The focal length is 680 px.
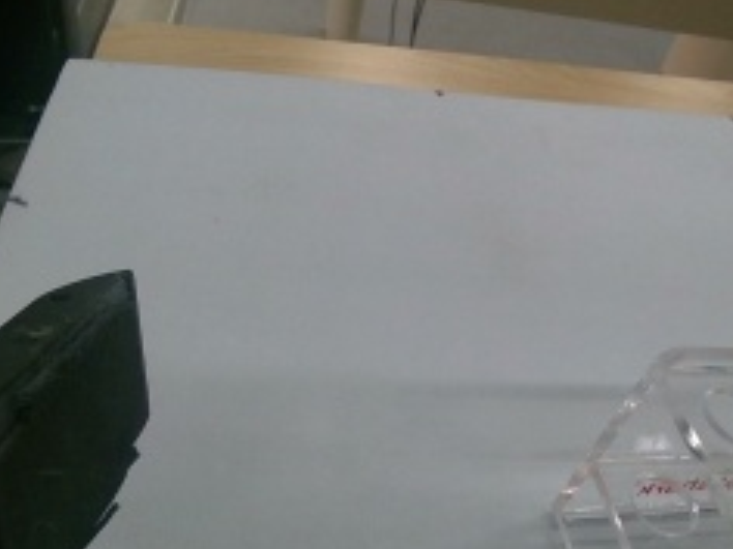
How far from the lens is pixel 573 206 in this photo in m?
0.328

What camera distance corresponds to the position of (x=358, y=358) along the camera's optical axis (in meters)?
0.233

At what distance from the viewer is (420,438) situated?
0.212 m

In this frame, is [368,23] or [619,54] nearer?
[368,23]

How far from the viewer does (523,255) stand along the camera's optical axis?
292 millimetres

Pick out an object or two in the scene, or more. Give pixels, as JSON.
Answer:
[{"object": "clear plastic well tray", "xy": [681, 513]}]

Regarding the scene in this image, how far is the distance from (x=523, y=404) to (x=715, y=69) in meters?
2.161

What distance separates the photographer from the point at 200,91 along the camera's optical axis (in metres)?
0.349

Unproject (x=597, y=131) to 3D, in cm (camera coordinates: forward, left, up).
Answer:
(38.9, -13.4, 8.2)

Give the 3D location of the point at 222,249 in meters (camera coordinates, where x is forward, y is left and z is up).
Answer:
(0.262, 0.056, 0.009)

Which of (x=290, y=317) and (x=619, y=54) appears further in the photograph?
(x=619, y=54)

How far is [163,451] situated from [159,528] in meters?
0.024

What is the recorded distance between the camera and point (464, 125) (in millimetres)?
369

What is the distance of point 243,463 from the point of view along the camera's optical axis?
196mm

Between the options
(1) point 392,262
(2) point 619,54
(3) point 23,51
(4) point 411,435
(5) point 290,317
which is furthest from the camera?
(2) point 619,54

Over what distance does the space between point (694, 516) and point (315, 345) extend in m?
0.132

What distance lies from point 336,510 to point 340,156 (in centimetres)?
18.3

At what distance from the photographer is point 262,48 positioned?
0.441 metres
